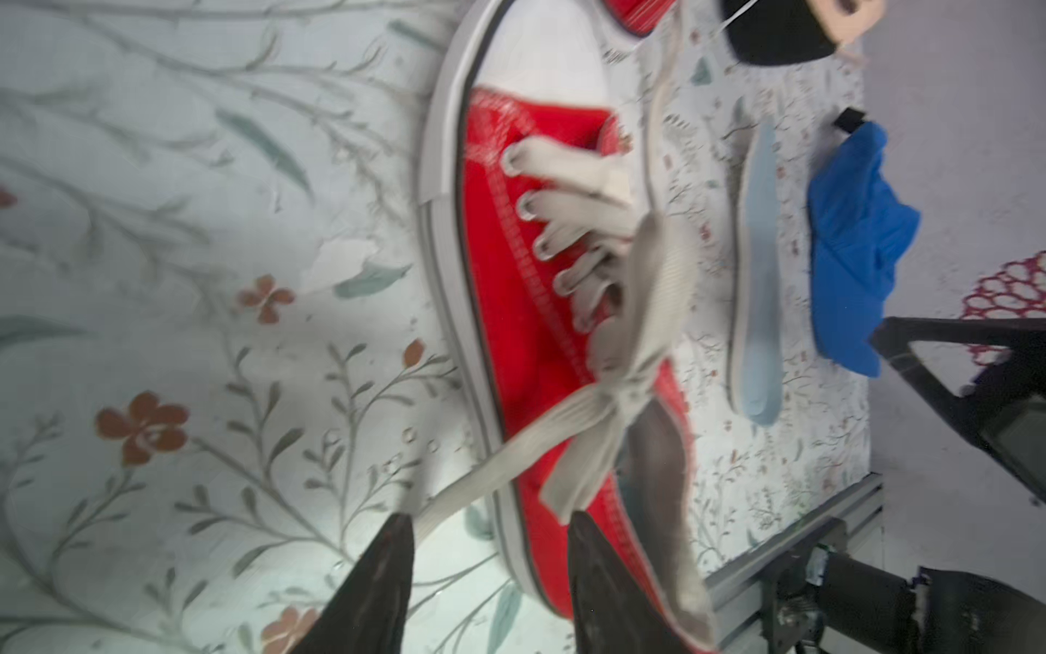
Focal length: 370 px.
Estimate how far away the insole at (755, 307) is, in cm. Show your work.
Actual size ≈ 22.4 cm
Endpoints: (755, 127), (755, 423)
Size in the image = 423 − 127 = 296 px
Depth = focal length × actual size / size in the image = 370 × 22.4 / 296 = 28.0 cm
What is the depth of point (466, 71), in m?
0.126
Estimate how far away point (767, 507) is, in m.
0.330
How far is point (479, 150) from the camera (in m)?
0.128
